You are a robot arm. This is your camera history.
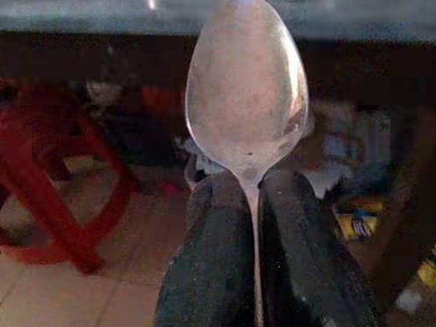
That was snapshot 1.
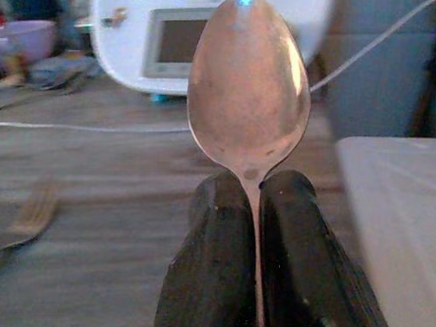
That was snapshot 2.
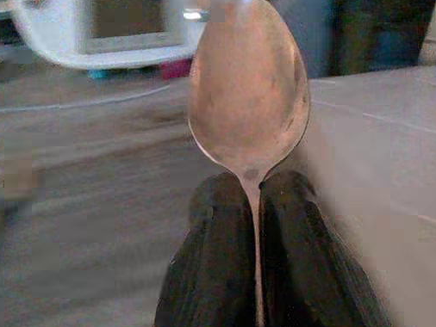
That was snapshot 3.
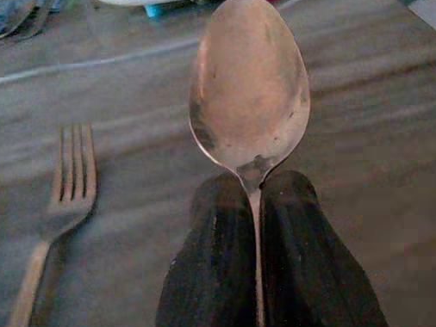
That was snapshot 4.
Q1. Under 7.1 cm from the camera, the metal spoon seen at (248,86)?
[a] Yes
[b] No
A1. b

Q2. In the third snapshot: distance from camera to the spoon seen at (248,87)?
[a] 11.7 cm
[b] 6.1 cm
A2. a

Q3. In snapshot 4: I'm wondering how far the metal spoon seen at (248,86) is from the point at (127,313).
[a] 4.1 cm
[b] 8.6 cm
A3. b

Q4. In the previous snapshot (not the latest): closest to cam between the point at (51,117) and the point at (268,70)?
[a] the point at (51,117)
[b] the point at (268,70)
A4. b

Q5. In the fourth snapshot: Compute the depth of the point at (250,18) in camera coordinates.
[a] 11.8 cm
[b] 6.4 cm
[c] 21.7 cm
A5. a

